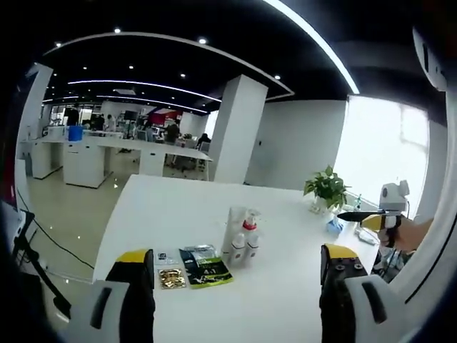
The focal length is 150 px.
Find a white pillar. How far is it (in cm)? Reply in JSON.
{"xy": [243, 98], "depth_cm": 257.8}
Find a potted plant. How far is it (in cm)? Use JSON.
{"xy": [329, 189], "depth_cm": 96.3}
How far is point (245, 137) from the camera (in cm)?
289.2
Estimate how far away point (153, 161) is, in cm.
200.0
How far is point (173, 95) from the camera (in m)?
4.821
